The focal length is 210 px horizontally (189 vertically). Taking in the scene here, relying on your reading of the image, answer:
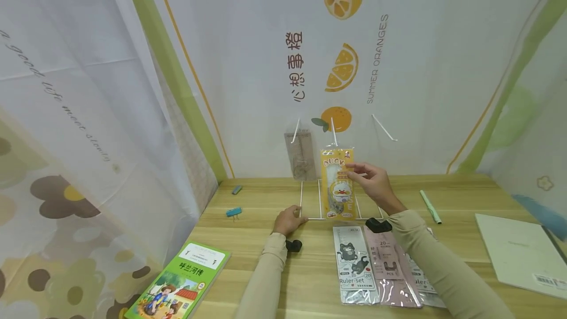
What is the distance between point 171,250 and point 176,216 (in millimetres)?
110

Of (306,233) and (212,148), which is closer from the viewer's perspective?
(306,233)

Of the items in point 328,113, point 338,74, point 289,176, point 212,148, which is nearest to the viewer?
point 338,74

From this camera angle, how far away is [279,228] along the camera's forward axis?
0.55 metres

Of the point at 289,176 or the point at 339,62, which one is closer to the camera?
the point at 339,62

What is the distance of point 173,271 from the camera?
550 millimetres

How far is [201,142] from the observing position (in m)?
0.69

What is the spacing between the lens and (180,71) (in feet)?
1.77

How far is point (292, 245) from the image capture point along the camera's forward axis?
21.57 inches

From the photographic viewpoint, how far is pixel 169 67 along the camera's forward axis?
0.53m

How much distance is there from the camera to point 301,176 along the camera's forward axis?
2.389 ft

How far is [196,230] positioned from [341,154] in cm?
53.4

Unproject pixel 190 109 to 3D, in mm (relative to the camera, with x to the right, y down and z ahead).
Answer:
(-273, -163, 604)

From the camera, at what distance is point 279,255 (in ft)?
1.62

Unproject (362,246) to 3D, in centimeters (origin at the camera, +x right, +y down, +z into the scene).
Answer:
(21.0, 25.8, 55.3)

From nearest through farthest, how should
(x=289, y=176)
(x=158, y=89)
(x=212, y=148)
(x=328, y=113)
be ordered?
1. (x=158, y=89)
2. (x=328, y=113)
3. (x=212, y=148)
4. (x=289, y=176)

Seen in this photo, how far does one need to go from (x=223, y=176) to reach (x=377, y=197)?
2.028 feet

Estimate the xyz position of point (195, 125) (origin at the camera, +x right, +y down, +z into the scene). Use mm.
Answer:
(-277, -120, 643)

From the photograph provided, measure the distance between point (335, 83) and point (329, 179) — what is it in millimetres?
303

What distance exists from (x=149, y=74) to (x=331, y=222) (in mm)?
646

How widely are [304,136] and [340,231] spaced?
33.1 centimetres

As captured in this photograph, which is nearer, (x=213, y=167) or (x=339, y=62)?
(x=339, y=62)

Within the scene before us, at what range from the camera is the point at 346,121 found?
667mm
